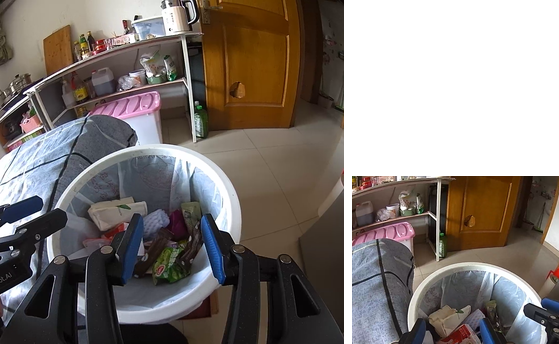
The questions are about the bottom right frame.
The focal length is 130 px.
(1) Estimate the camera's range to the point at <414, 220>. Use mm.
Solution: 1217
(2) If you measured from the camera, how much farther would the wooden door at <486, 194> be than the pink-lidded box at <388, 235>? Use mm.
Solution: 233
(3) which is nearer, the point at <542, 323> or the green bottle at <442, 245>
Solution: point at <542, 323>
(4) State how much farther from the camera the point at <464, 202> is than the white trash bin at <422, 294>. Use mm.
Solution: 871
(5) Distance of the red-and-white carton at <459, 337> from camera < 300 millimeters?
Solution: Yes
(6) depth from camera for the beige paper pack at <447, 318>
Use mm.
Solution: 202
(7) How far into the scene is the point at <403, 195>, counting from the camera? Use mm.
Solution: 870
(8) What depth would a depth sensor at the camera report for the point at <407, 290>? Use mm.
Solution: 273
